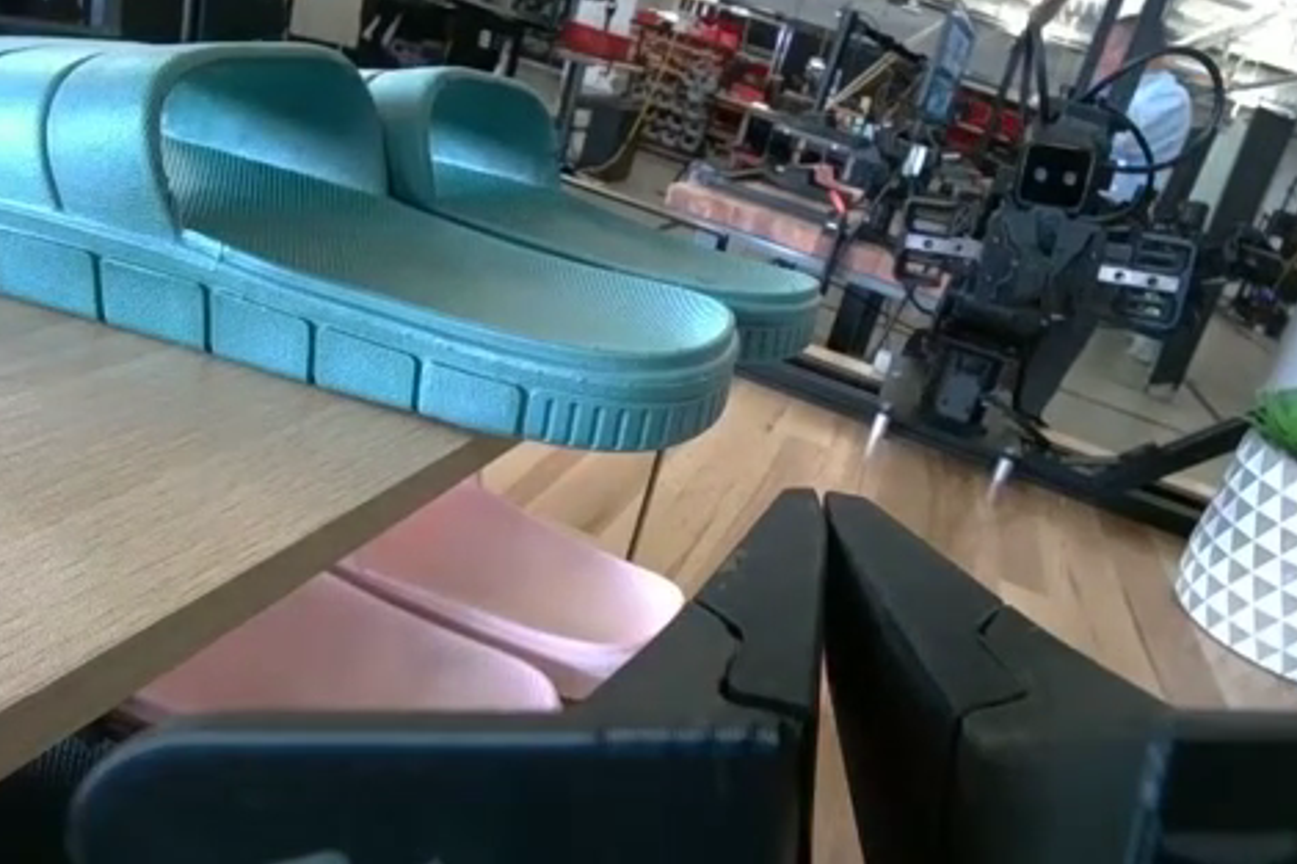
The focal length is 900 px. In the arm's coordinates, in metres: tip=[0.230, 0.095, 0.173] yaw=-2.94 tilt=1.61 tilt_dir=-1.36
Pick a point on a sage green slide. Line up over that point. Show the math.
Sage green slide: pixel (136, 183)
Going straight down, the gripper lands: below the image
Offset right in the image ≈ -0.150 m
Offset up in the image ≈ 0.100 m
Image right, in the arm's axes = (cos(yaw), sin(yaw)) = (cos(-2.94), sin(-2.94)) = (-0.980, -0.200)
Image up, in the arm's axes = (-sin(yaw), cos(yaw)) = (0.200, -0.980)
Move = offset right × image right + offset up × image up = -0.150 × (-0.980, -0.200) + 0.100 × (0.200, -0.980) = (0.167, -0.068) m
New position = tip + move = (0.230, 0.095) + (0.167, -0.068) = (0.397, 0.027) m
Distance to move = √(0.167² + (-0.068)²) = 0.180 m
Lined up before moving (within 0.02 m)? 0.180 ≥ 0.02, so no
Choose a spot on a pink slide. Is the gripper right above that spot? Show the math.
Pink slide: pixel (500, 575)
Going straight down, the gripper lands: below the image
Offset right in the image ≈ -0.072 m
Offset up in the image ≈ 0.235 m
Image right, in the arm's axes = (cos(yaw), sin(yaw)) = (cos(-2.94), sin(-2.94)) = (-0.980, -0.200)
Image up, in the arm's axes = (-sin(yaw), cos(yaw)) = (0.200, -0.980)
Move = offset right × image right + offset up × image up = -0.072 × (-0.980, -0.200) + 0.235 × (0.200, -0.980) = (0.118, -0.216) m
New position = tip + move = (0.230, 0.095) + (0.118, -0.216) = (0.348, -0.121) m
Distance to move = √(0.118² + (-0.216)²) = 0.246 m
Lined up (within 0.02 m)? 0.246 ≥ 0.02, so no
